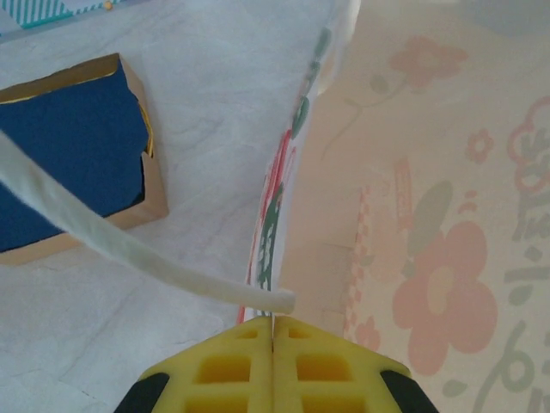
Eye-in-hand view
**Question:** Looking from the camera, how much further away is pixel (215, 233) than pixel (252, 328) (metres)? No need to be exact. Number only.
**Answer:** 0.31

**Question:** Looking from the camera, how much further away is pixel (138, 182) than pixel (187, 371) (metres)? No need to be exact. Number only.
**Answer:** 0.28

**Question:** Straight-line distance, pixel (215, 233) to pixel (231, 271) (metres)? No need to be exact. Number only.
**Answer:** 0.05

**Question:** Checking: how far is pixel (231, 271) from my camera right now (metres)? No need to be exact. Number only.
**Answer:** 0.38

